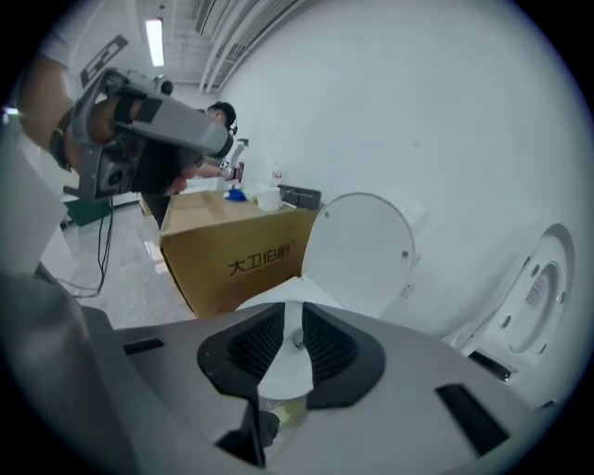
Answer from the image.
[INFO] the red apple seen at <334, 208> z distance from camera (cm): not in this picture
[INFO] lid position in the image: <361, 249>
